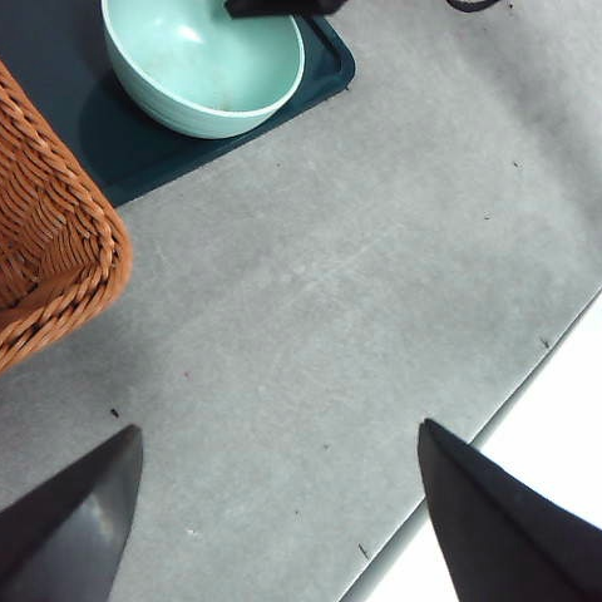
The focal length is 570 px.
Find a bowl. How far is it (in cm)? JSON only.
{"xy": [211, 74], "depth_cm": 39.1}
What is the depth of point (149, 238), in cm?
33.6
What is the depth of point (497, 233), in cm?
45.6
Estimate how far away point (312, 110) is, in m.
0.423
